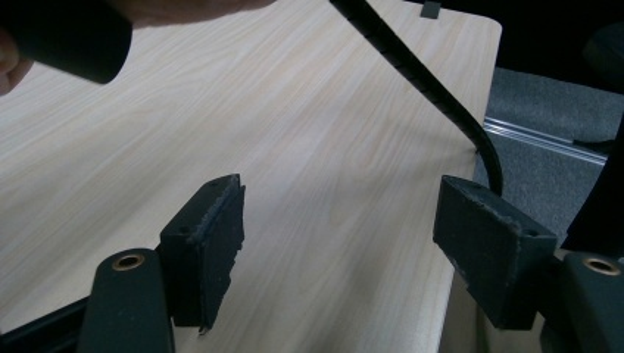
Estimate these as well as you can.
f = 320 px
Please identify which of pixel (290,241) and pixel (105,178) is nearest the camera. Answer: Pixel (290,241)
Give me the range from the camera to pixel (511,116). Answer: 1225 mm
is pixel (311,197) closer than 82 mm to the camera Answer: No
How far do you reckon pixel (105,178) is from pixel (65,278)? Answer: 68 mm
What's the range from the camera to pixel (36,99)? Answer: 260 mm
By how much does the camera's distance to pixel (77,136) exceed its distance to pixel (65,278)? Answer: 69 mm
How far from pixel (511,116) is pixel (311,197)? Answer: 1305 mm
